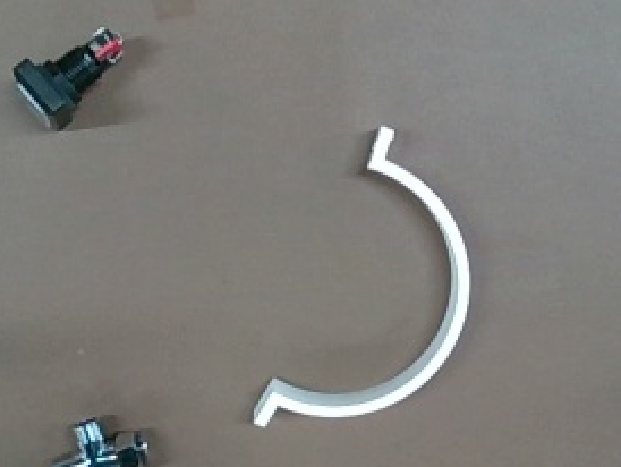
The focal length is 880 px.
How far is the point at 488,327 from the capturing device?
21.54 inches

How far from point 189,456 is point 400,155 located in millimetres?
230

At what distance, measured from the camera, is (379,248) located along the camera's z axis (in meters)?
0.541

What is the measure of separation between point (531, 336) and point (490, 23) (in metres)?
0.191

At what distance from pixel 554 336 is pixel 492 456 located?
0.086 meters

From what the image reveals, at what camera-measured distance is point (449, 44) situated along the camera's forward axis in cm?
53.4

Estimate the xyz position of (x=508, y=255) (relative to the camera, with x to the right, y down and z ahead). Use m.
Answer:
(0.121, 0.014, 0.544)

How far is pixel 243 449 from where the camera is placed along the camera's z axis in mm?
548

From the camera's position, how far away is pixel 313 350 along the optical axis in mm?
545

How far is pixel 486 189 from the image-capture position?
0.541m

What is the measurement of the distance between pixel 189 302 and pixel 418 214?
15.0 centimetres

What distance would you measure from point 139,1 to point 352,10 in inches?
4.93

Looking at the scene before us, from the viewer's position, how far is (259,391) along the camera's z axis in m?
0.546

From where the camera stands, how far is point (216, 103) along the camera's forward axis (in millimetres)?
532

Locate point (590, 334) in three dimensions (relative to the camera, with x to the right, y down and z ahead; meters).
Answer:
(0.174, 0.064, 0.549)

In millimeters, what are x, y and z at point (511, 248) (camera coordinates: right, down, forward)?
(122, 10, 544)

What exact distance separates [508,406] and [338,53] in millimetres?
242

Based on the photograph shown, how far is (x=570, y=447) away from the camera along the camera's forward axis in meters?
0.554
